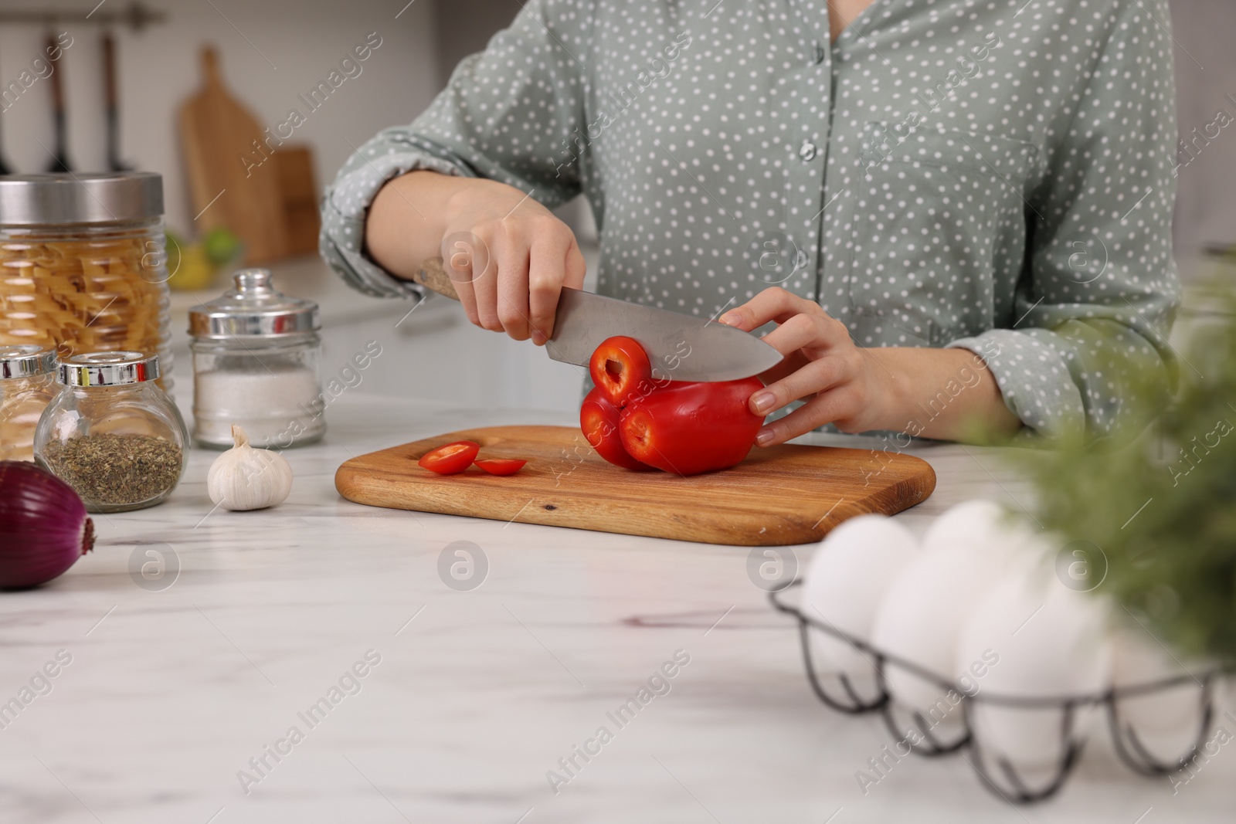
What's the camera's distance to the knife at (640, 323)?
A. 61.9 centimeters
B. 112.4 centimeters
B. 112.4 centimeters
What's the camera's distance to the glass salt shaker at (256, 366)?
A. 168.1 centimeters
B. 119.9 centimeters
B. 119.9 centimeters
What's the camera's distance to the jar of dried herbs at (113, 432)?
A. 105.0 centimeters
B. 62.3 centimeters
A. 105.0 centimeters
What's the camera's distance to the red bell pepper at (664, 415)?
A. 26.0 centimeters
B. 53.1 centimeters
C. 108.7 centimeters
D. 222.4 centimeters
C. 108.7 centimeters
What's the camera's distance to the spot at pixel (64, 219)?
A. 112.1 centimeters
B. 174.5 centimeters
A. 112.1 centimeters
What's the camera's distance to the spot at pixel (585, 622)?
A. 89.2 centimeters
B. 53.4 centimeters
A. 89.2 centimeters
